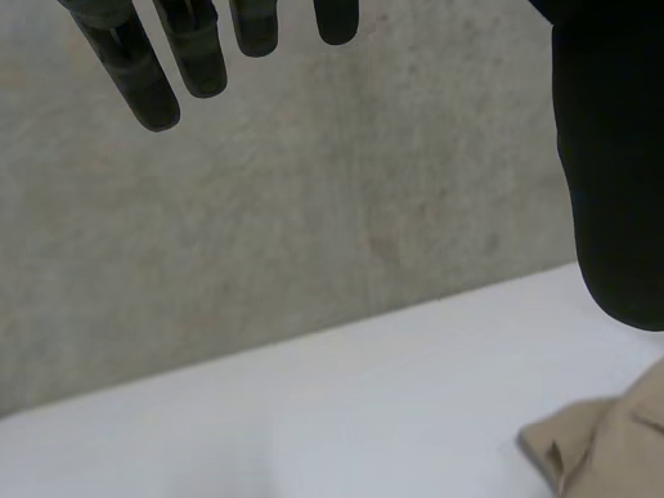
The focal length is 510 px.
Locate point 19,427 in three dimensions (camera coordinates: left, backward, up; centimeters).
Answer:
(39.5, -65.7, -22.7)

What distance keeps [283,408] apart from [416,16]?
549 millimetres

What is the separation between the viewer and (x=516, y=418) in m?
0.53

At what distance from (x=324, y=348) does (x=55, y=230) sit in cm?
38.2

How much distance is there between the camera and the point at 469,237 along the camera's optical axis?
0.79 m

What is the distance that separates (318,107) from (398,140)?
12.6cm

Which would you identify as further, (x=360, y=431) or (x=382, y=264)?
(x=382, y=264)

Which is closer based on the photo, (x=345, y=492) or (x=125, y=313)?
(x=345, y=492)

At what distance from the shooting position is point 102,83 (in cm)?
62.1

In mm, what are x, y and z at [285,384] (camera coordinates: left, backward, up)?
(59, -653, -173)

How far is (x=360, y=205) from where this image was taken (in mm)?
739

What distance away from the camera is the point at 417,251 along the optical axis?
30.65 inches

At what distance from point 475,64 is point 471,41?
33mm

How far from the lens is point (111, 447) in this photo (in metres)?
0.59

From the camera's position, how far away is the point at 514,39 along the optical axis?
0.73 meters

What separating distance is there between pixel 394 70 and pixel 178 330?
47.4 centimetres

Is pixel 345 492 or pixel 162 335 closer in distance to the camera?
pixel 345 492

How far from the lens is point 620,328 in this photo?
0.65 m

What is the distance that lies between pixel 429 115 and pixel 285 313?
35.9 cm

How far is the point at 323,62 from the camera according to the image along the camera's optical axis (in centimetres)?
67.6

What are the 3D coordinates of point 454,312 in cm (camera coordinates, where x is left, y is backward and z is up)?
(-18.7, -76.0, -9.6)
